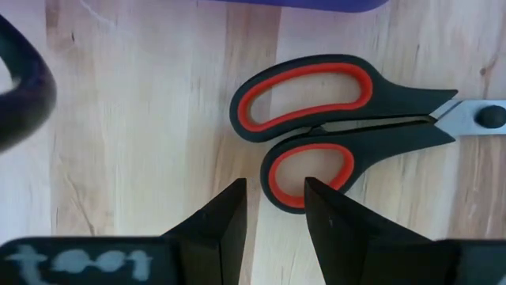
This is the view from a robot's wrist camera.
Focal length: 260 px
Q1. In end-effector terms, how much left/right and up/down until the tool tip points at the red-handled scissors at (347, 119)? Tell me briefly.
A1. 34 millimetres right and 25 millimetres up should do it.

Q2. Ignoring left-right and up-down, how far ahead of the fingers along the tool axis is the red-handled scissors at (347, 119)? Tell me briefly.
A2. Something like 22 millimetres.

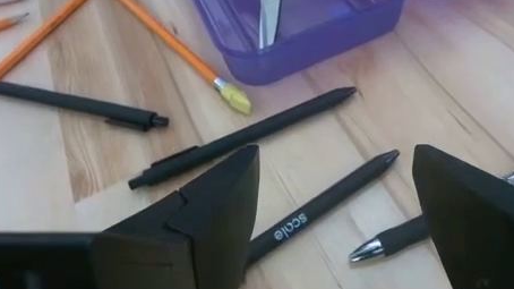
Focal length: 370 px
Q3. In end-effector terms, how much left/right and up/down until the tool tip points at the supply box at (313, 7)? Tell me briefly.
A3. 4 millimetres left and 19 millimetres up should do it.

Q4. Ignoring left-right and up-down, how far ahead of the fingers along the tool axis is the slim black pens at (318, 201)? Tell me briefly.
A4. Something like 66 millimetres.

